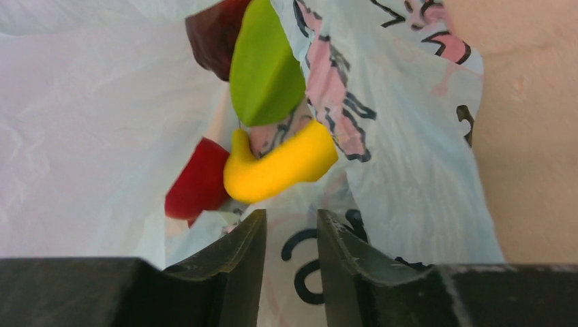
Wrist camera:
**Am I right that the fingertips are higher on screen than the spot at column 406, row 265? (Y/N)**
Y.

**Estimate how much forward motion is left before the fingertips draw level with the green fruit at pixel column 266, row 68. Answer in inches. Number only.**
3.6

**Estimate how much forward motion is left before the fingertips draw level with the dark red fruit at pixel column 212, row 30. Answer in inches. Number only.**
5.6

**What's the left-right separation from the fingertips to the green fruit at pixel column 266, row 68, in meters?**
0.016 to the left

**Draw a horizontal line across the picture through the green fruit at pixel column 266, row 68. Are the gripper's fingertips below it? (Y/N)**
Y.

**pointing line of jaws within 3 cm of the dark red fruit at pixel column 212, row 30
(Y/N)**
N.

